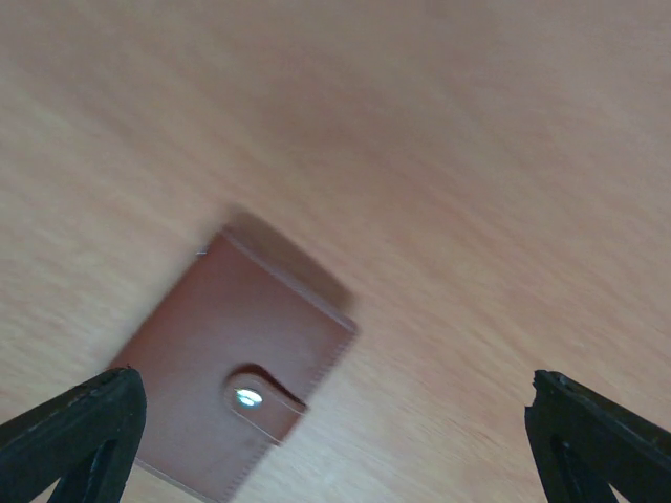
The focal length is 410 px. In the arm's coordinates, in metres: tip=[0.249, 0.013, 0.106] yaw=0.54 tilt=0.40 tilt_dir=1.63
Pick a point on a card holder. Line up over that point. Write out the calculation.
Card holder: at (232, 355)
Spot straight below the gripper: (299, 306)
Gap right in the image ≈ -0.028 m
Gap up in the image ≈ -0.020 m
Image right, in the arm's axes = (cos(yaw), sin(yaw)) = (cos(0.54), sin(0.54)) = (0.858, 0.514)
Image up, in the arm's axes = (-sin(yaw), cos(yaw)) = (-0.514, 0.858)
Move = gap right × image right + gap up × image up = -0.028 × (0.858, 0.514) + (-0.020) × (-0.514, 0.858) = (-0.014, -0.032) m
Goal = tip + move = (0.249, 0.013) + (-0.014, -0.032) = (0.235, -0.019) m
Distance to move = √((-0.014)² + (-0.032)²) = 0.035 m
Already lined up (within 0.02 m)? 0.035 ≥ 0.02, so no
